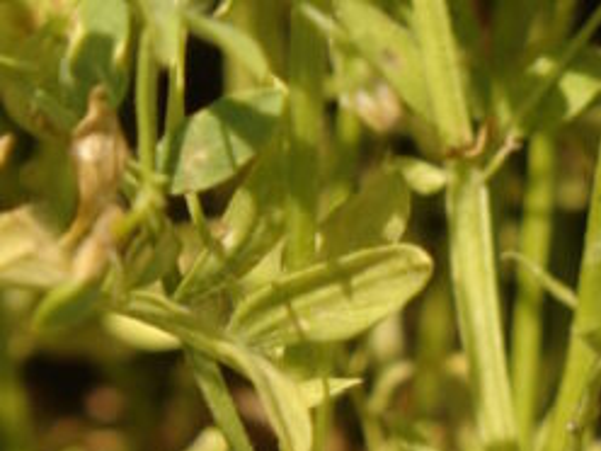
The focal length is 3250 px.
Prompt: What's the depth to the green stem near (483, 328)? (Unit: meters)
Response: about 0.221 meters

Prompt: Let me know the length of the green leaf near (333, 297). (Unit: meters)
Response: about 0.013 meters

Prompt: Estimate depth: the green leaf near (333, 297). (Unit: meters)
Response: about 0.201 meters

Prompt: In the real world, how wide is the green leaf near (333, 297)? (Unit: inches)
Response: about 0.2 inches

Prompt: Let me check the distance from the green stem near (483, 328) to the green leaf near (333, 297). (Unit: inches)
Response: about 0.8 inches

